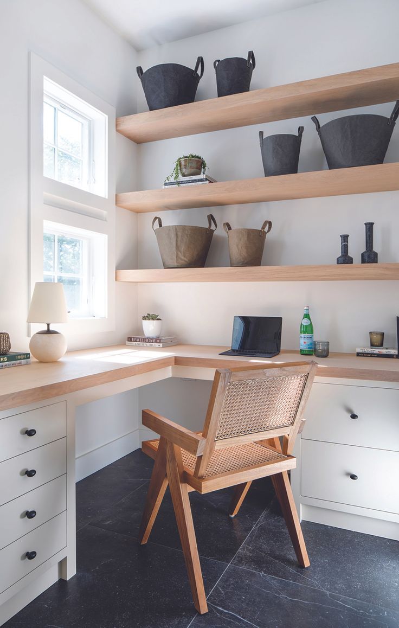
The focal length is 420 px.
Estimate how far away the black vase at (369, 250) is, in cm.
224.0
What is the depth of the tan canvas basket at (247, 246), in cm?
243.6
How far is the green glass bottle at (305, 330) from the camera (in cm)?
233.6
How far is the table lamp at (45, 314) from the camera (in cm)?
192.6
